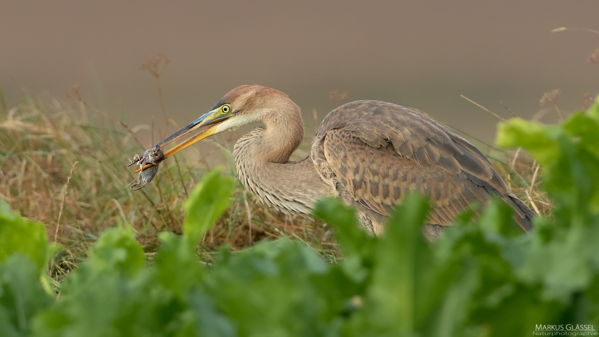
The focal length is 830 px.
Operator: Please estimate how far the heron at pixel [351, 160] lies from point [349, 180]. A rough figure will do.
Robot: Around 0.03 m.
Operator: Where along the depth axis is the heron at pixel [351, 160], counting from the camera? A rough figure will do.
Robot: Around 1.06 m.
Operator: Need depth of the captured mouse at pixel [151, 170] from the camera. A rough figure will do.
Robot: Around 1.12 m.
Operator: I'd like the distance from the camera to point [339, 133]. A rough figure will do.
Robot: Around 1.09 m.
